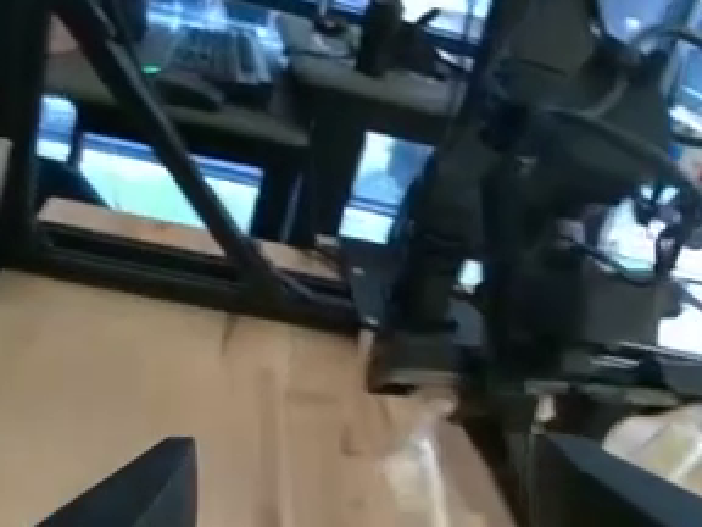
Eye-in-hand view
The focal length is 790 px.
depth of the spot at (x=371, y=203)
Roughly is fine.
1085 mm
the depth at the spot at (x=408, y=313)? Roughly is fine.
690 mm
Any idea how far the spot at (x=371, y=203) is from the spot at (x=571, y=113)? Roughly is fine.
693 mm
Tell me the distance from the viewpoint to the spot at (x=620, y=525). Roughly is fine.
81 mm
Who is nearer to the camera, the spot at (x=571, y=113) or the spot at (x=430, y=181)?
The spot at (x=571, y=113)
